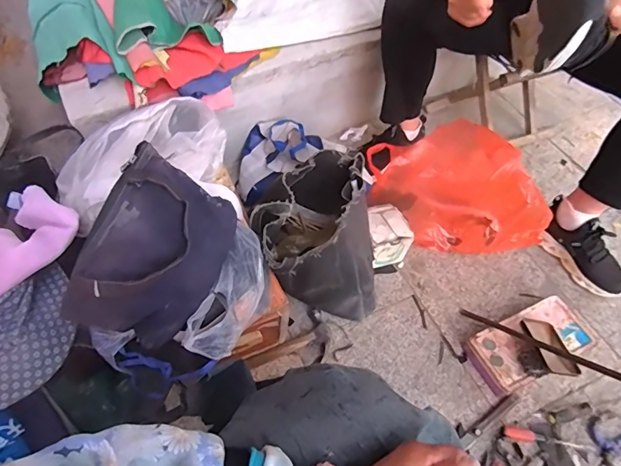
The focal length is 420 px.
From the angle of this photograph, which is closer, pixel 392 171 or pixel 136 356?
pixel 136 356

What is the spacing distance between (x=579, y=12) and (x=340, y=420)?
53.0 cm

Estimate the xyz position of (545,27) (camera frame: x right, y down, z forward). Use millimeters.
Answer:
(304, -267, 579)

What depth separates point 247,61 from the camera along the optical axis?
0.923 meters

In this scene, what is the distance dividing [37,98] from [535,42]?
1.369m

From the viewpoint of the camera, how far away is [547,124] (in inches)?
46.40

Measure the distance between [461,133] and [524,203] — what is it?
0.640 feet

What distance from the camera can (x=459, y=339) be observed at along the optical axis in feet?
2.927

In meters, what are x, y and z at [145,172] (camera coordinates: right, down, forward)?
(-0.245, -0.090, 0.613)

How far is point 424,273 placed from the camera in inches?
38.17

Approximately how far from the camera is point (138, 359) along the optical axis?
59.6 cm

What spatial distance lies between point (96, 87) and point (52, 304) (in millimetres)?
491

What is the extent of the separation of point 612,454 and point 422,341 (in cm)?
35.1

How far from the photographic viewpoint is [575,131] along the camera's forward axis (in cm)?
117.1

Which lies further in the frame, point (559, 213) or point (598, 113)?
point (598, 113)

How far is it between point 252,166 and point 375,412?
748 millimetres

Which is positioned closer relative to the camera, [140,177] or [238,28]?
[140,177]

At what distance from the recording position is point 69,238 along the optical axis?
24.58 inches

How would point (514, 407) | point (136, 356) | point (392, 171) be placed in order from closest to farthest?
point (136, 356)
point (514, 407)
point (392, 171)

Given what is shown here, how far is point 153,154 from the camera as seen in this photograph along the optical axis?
62.1cm

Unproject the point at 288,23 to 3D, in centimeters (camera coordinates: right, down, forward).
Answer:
(-5.3, -48.9, 98.8)

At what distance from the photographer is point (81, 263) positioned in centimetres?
54.6

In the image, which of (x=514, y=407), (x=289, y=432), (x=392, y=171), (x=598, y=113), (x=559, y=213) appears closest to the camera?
(x=289, y=432)
